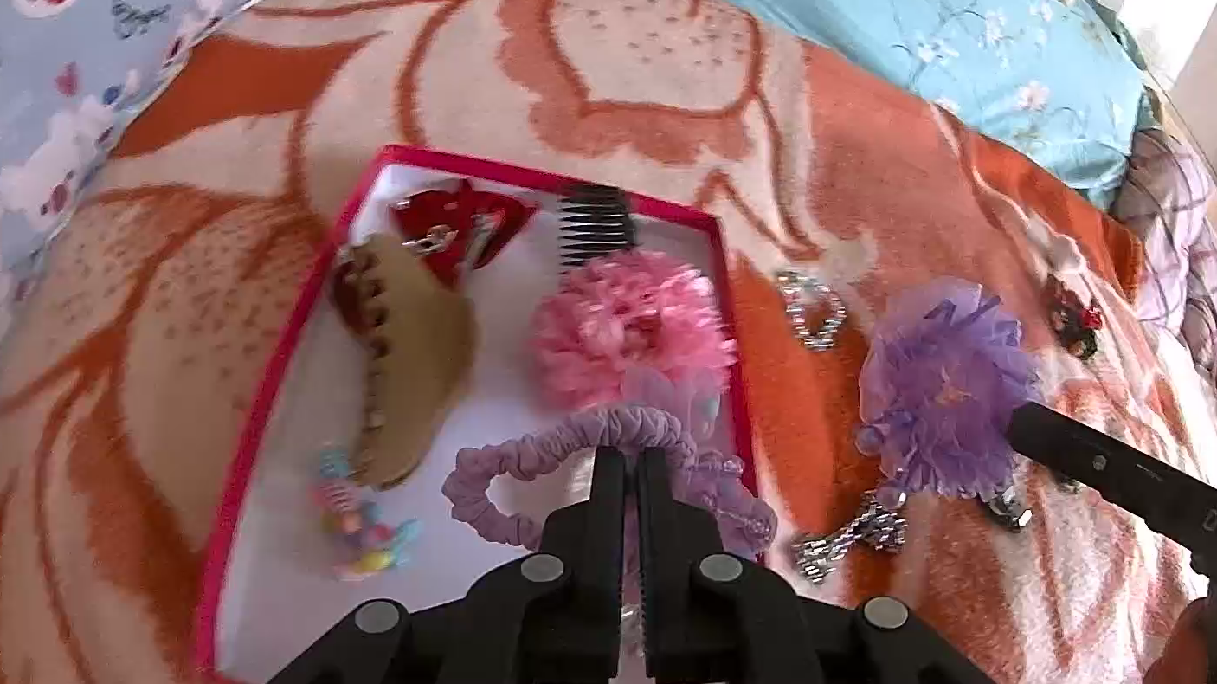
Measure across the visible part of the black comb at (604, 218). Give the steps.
True span ≈ 4.3 cm
Endpoints: (559, 231), (630, 211)
Span in pixels = √((630 − 559)² + (231 − 211)²) = 74 px
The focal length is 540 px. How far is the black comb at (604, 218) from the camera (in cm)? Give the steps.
Depth = focal length × true span / span in pixels = 540 × 4.3 / 74 = 31.4 cm
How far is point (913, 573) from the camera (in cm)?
24.5
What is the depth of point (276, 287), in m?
0.23
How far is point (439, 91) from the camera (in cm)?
35.2
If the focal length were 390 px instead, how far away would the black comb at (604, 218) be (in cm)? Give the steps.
Depth = focal length × true span / span in pixels = 390 × 4.3 / 74 = 22.7 cm
